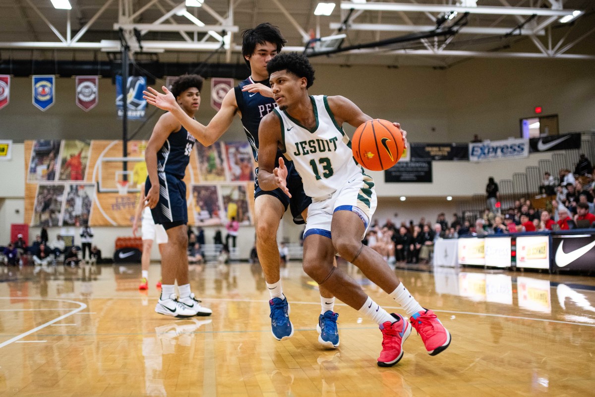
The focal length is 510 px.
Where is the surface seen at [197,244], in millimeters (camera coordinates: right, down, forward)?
(-4044, 1867, 20688)

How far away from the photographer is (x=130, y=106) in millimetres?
19000

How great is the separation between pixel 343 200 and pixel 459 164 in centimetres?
2137

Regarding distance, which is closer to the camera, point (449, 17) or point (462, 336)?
point (462, 336)

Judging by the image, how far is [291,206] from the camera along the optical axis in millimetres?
3650

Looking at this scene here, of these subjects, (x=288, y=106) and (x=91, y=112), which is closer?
(x=288, y=106)

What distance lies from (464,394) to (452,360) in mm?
648

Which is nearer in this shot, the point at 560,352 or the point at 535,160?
the point at 560,352

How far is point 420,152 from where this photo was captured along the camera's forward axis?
22.9 metres

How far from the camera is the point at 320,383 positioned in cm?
232

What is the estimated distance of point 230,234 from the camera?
21906mm

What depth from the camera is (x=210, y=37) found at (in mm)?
22734

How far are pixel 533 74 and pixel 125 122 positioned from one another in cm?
1800

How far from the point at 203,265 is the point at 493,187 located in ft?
38.2

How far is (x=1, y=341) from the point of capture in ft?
11.5

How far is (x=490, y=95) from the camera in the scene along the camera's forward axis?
25312 millimetres

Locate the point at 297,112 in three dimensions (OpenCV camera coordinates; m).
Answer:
(0.00, -0.53, 3.15)

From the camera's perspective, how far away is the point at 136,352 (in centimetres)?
311

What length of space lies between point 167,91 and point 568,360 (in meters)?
2.80

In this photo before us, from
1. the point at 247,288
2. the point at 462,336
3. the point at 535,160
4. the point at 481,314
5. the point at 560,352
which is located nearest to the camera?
the point at 560,352

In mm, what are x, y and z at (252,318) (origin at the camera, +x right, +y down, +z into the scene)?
(-401, 1057, 4535)

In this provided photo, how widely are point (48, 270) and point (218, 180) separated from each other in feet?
28.0

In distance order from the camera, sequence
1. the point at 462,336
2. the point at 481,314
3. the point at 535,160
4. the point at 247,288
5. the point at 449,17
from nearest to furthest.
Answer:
the point at 462,336, the point at 481,314, the point at 247,288, the point at 449,17, the point at 535,160
